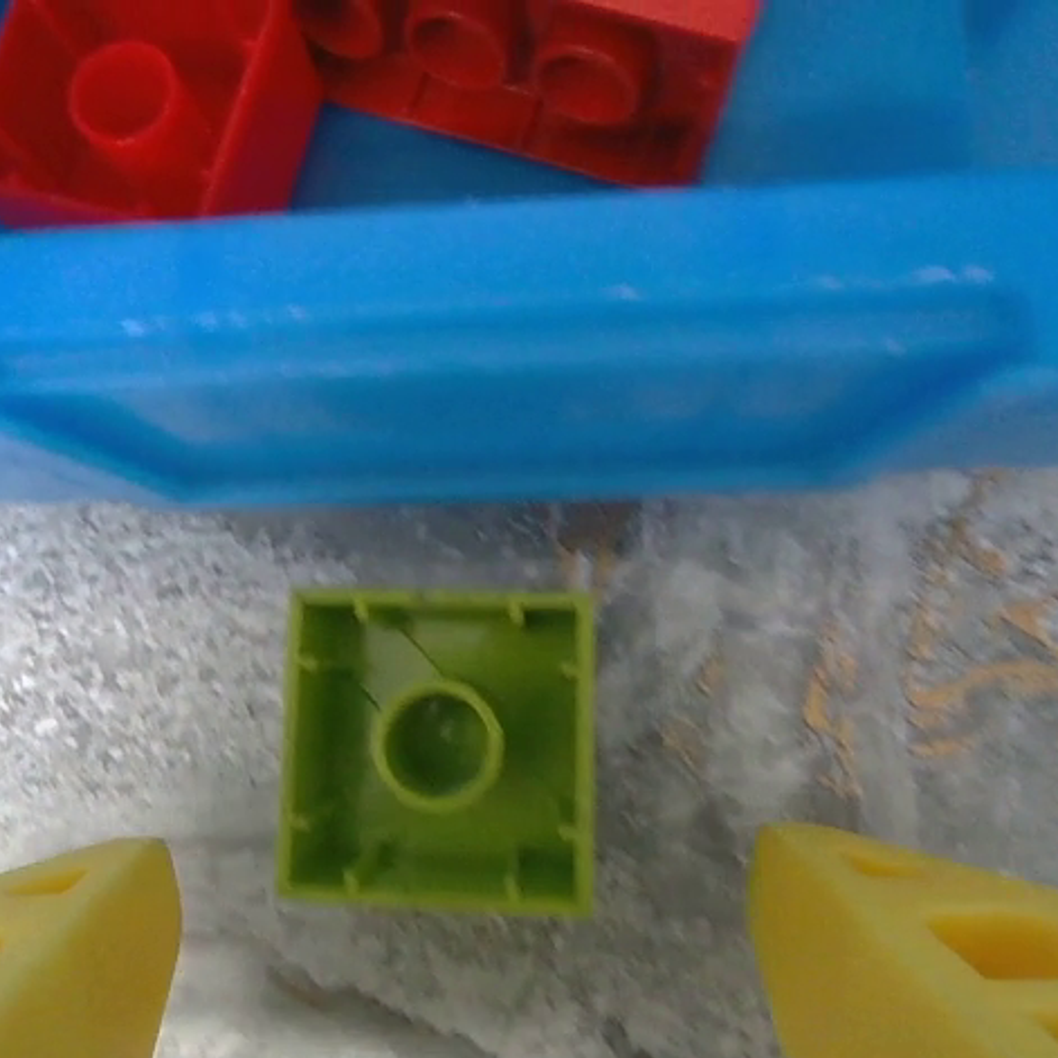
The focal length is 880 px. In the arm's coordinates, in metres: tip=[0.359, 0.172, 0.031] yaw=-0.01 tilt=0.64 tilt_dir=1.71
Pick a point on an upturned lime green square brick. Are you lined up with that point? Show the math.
Upturned lime green square brick: pixel (439, 751)
Where the gripper would land if it went straight down: (462, 872)
Error right in the picture ≈ -0.003 m
Error up in the picture ≈ 0.012 m
Picture right, in the arm's axes = (cos(yaw), sin(yaw)) = (cos(-0.01), sin(-0.01)) = (1.000, -0.010)
Picture up, in the arm's axes = (-sin(yaw), cos(yaw)) = (0.010, 1.000)
Move = error right × picture right + error up × picture up = -0.003 × (1.000, -0.010) + 0.012 × (0.010, 1.000) = (-0.003, 0.012) m
Target = tip + move = (0.359, 0.172) + (-0.003, 0.012) = (0.356, 0.184) m
Length of the move = √((-0.003)² + 0.012²) = 0.012 m
Lined up (within 0.02 m)? 0.012 < 0.02, so yes
